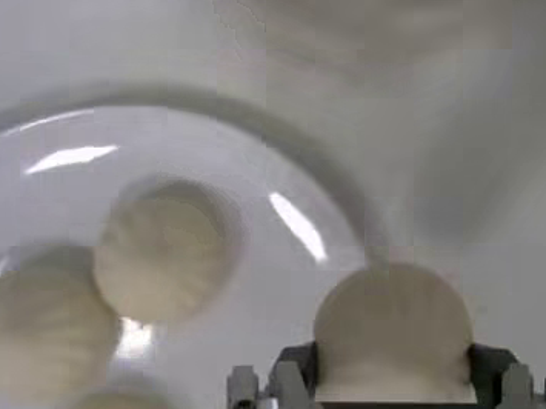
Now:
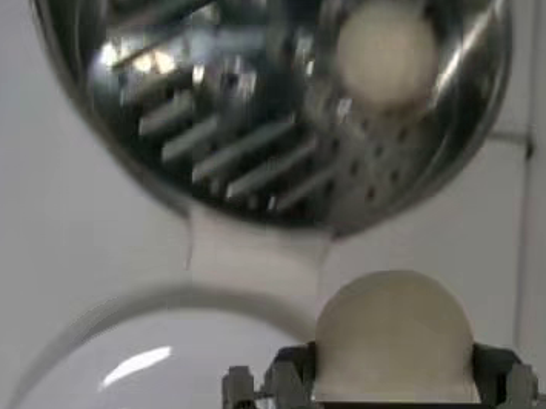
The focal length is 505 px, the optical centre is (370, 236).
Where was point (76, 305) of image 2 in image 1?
[48, 49]
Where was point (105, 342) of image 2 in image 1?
[72, 106]
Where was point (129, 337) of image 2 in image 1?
[104, 111]
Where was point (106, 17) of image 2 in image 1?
out of view
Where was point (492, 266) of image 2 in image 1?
out of view
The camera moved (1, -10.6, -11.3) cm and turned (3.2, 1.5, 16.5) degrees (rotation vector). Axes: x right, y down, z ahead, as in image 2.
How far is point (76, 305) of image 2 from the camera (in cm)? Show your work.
Same point in image 1: (48, 49)
Lens distortion: small
Corrected for the turn = (48, 49) rotated by (-3.2, -1.5, -16.5) degrees = (-2, 178)
Shift in y = 178 - 305 = -127 px
Pixels from centre = 178 - 236 = -58 px
Depth = (focal length * move down - pixels from centre * move ahead) / shift = (505 * (-10.6) - (-58) * (-11.3)) / (-127) = (-5353 - 655.4) / (-127) = -6008.4 / (-127) = 47.3 cm
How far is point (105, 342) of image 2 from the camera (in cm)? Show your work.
Same point in image 1: (72, 106)
Lens distortion: small
Corrected for the turn = (72, 106) rotated by (-3.2, -1.5, -16.5) degrees = (35, 226)
Shift in y = 226 - 342 = -116 px
Pixels from centre = 226 - 236 = -10 px
Depth = (focal length * move down - pixels from centre * move ahead) / shift = (505 * (-10.6) - (-10) * (-11.3)) / (-116) = (-5353 - 113) / (-116) = -5466 / (-116) = 47.1 cm
